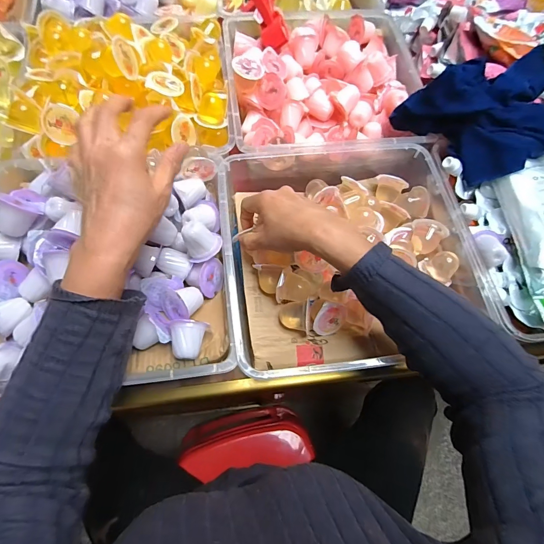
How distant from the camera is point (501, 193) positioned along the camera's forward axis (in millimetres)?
452

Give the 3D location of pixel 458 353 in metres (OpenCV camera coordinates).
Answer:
(0.168, 0.075, 0.299)

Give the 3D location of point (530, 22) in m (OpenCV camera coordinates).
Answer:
(0.401, -0.385, 0.540)

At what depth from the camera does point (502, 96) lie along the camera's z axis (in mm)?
447

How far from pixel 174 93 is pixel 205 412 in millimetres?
906

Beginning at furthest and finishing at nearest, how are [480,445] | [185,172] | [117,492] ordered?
1. [117,492]
2. [185,172]
3. [480,445]

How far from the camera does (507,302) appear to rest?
410 mm

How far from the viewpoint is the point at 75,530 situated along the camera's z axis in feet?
0.921

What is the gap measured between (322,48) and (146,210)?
1.583 ft

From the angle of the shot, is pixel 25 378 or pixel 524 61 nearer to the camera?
pixel 25 378

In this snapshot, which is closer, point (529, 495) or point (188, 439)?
point (529, 495)

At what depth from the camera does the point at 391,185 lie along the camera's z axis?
513mm

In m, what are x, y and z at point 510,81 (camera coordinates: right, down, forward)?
(0.312, -0.246, 0.451)

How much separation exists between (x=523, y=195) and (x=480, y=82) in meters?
0.160

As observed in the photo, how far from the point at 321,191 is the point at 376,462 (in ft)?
1.877

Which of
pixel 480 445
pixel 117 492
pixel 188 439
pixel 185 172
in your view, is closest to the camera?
pixel 480 445

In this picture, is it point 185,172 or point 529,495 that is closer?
point 529,495

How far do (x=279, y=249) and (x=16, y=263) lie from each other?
0.299 m

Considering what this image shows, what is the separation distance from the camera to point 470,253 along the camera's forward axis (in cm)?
41.9

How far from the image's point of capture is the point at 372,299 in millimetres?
329

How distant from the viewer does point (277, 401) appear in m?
1.075

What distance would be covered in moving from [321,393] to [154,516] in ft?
2.885

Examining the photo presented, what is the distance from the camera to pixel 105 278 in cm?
27.8
